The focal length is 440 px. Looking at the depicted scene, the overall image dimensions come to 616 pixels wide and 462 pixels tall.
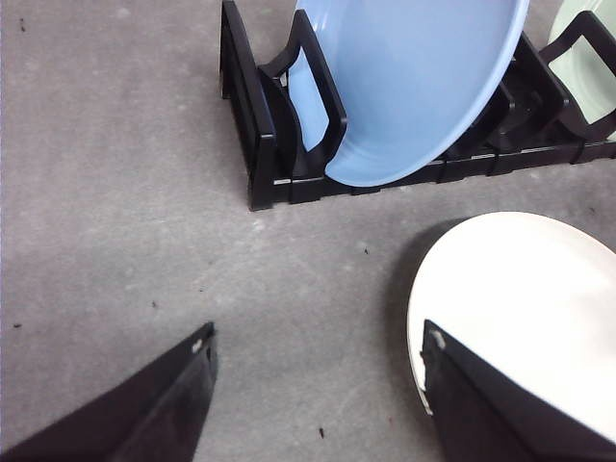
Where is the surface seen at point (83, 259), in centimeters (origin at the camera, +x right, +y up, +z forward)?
(-14.8, -1.8, 27.5)

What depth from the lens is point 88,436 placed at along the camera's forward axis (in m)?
0.073

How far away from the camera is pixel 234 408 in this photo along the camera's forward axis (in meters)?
0.253

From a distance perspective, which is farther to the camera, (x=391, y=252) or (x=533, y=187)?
(x=533, y=187)

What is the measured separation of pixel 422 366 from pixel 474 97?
6.20 inches

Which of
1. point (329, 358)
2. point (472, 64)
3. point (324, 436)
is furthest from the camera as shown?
point (329, 358)

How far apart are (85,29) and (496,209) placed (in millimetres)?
376

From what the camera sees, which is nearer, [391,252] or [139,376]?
[139,376]

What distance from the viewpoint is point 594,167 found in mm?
415

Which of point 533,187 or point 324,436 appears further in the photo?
point 533,187

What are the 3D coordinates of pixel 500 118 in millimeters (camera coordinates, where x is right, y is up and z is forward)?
(131, 82, 322)

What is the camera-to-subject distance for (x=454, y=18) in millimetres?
252

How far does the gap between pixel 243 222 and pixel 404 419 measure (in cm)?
16.7

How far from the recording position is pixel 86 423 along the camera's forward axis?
0.076 m

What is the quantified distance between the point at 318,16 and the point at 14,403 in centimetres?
32.3

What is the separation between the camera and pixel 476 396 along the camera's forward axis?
88 millimetres

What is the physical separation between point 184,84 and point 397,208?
202mm

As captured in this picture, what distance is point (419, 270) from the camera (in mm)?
295

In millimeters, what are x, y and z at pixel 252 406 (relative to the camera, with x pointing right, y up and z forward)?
(-39, -103, 255)

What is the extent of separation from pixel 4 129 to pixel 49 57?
0.251 feet

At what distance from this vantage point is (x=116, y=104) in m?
0.337

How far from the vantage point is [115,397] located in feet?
0.278

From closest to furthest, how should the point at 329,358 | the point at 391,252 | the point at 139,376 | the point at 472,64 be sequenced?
the point at 139,376, the point at 472,64, the point at 329,358, the point at 391,252
